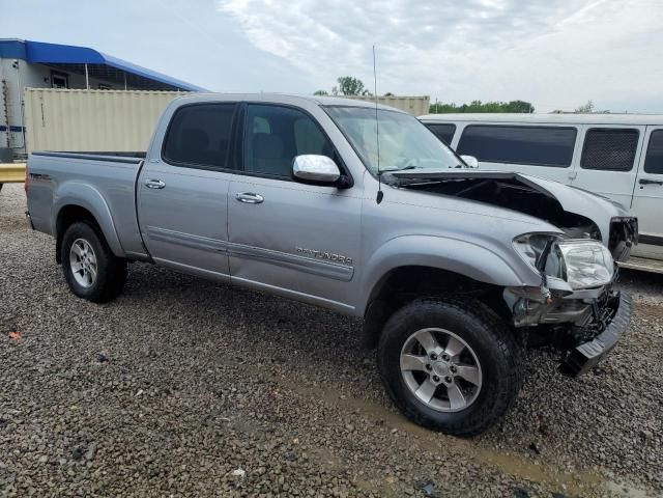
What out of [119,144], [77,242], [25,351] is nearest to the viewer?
[25,351]

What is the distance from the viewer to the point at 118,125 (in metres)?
14.3

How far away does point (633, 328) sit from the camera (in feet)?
15.8

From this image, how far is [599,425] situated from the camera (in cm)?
316

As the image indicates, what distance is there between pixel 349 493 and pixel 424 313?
102 centimetres

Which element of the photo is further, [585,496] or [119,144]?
[119,144]

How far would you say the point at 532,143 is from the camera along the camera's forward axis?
6.86 m

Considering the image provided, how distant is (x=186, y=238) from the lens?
4039mm

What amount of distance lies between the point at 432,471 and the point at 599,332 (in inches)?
49.2

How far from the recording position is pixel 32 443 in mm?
2754

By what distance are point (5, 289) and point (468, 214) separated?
4.67 m

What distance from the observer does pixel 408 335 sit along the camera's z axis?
3.01 m

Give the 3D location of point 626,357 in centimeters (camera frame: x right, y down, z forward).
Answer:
(238, 87, 415)

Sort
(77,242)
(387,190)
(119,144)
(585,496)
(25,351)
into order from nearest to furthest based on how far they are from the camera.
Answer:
(585,496)
(387,190)
(25,351)
(77,242)
(119,144)

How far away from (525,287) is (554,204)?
33.8 inches

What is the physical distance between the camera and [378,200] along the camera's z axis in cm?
312

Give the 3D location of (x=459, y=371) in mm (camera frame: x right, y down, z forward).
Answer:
(723, 694, 2906)

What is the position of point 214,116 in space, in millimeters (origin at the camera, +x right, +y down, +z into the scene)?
(-931, -1055, 4105)

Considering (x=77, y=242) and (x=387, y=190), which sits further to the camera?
(x=77, y=242)

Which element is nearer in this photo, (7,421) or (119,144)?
(7,421)

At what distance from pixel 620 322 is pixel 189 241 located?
10.0 feet

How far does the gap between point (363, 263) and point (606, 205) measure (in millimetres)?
1550

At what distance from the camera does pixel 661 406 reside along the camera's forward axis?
3.42m
